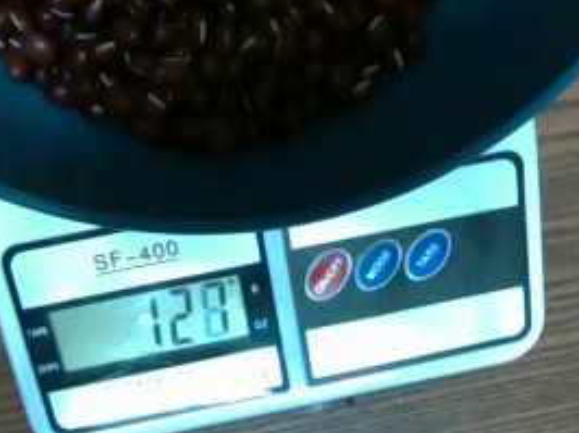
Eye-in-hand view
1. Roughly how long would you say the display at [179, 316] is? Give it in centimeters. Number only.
5.1
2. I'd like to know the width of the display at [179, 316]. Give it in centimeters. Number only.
1.8
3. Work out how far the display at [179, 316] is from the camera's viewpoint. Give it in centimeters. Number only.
19.5
